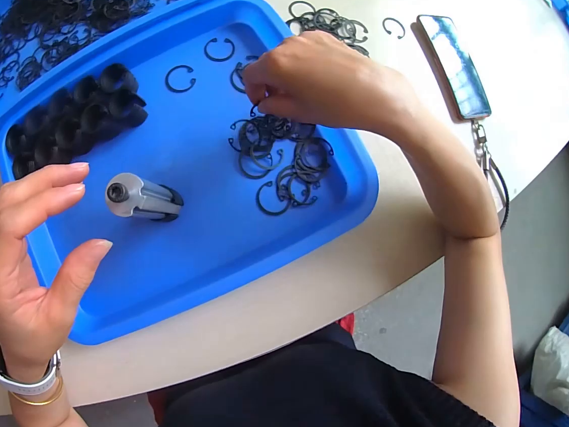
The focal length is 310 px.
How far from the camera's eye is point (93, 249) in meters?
0.141

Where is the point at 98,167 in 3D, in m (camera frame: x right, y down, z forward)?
(-0.204, -0.052, 0.299)

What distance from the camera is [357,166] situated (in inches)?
12.48

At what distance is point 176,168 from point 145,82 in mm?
114

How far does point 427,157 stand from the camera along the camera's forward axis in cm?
22.6

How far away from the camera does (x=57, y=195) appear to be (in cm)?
11.8

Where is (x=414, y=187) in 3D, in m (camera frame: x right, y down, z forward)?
(0.160, -0.029, 0.353)

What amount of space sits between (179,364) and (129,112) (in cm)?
29.1

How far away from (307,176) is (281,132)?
55 mm

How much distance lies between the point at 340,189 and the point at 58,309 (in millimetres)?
291

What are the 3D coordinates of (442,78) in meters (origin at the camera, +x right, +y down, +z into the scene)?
(0.234, -0.179, 0.366)

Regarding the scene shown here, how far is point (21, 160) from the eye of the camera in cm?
25.4

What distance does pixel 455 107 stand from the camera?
369 mm

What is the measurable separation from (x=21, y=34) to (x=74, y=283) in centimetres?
43.0

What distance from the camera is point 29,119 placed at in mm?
258

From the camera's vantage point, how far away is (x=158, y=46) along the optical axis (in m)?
0.318

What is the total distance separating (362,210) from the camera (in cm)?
31.1
